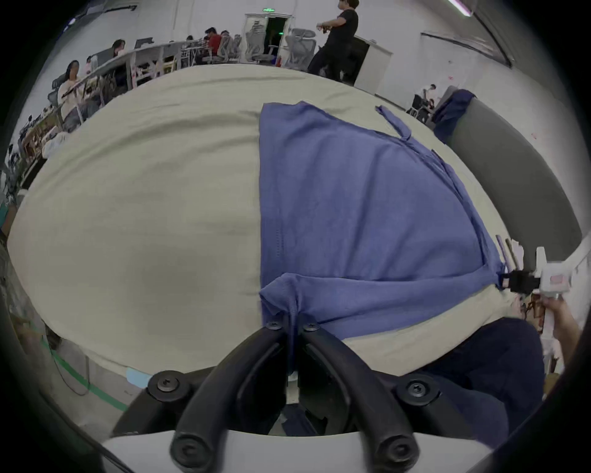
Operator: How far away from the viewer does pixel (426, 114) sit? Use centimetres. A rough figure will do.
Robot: 391 centimetres
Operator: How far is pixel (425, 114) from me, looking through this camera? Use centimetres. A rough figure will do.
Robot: 393 centimetres
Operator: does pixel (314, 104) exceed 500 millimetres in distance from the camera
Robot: no
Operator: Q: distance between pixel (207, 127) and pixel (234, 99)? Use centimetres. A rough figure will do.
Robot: 15 centimetres
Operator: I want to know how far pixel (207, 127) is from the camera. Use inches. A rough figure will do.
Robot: 8 inches
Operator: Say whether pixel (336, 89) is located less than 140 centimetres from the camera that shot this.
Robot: yes
